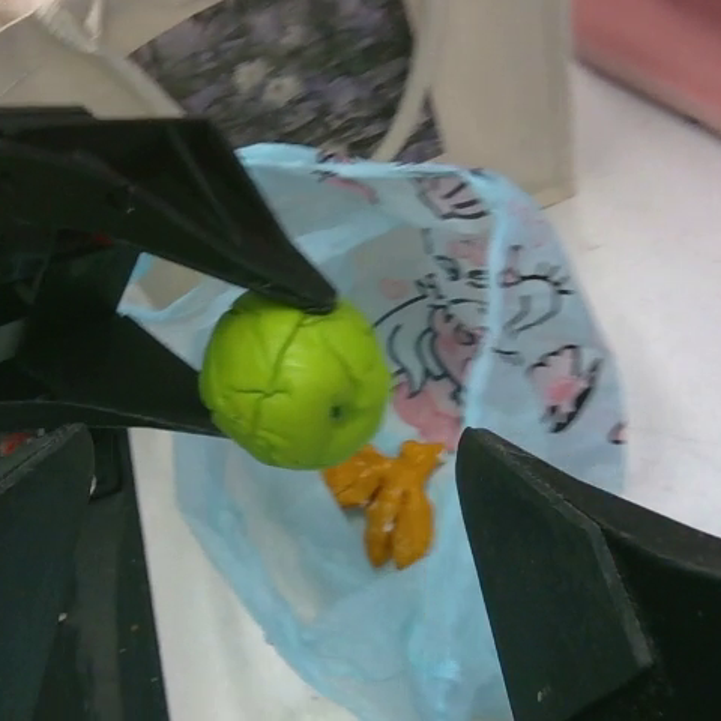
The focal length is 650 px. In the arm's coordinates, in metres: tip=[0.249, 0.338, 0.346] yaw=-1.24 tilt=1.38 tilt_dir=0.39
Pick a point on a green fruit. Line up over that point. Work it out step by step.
Green fruit: pixel (293, 379)
Where the gripper would land: (419, 596)
Error right in the image: about -0.010 m
Error up in the image: about 0.039 m
Image right, in the arm's axes = (cos(yaw), sin(yaw)) = (cos(-1.24), sin(-1.24)) = (0.325, -0.946)
Image up, in the arm's axes = (-sin(yaw), cos(yaw)) = (0.946, 0.325)
Move = error right * image right + error up * image up = -0.010 * (0.325, -0.946) + 0.039 * (0.946, 0.325) = (0.034, 0.022) m
New position = tip + move = (0.249, 0.338) + (0.034, 0.022) = (0.283, 0.360) m
Length of the move = sqrt(0.034^2 + 0.022^2) = 0.040 m
Already lined up (within 0.02 m)? 0.040 >= 0.02, so no
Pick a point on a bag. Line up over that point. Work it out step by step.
Bag: pixel (430, 241)
Where the gripper would land: (419, 596)
Error right in the image: about 0.033 m
Error up in the image: about 0.186 m
Image right, in the arm's axes = (cos(yaw), sin(yaw)) = (cos(-1.24), sin(-1.24)) = (0.325, -0.946)
Image up, in the arm's axes = (-sin(yaw), cos(yaw)) = (0.946, 0.325)
Move = error right * image right + error up * image up = 0.033 * (0.325, -0.946) + 0.186 * (0.946, 0.325) = (0.187, 0.029) m
New position = tip + move = (0.249, 0.338) + (0.187, 0.029) = (0.436, 0.367) m
Length of the move = sqrt(0.187^2 + 0.029^2) = 0.189 m
Already lined up (within 0.02 m)? 0.189 >= 0.02, so no
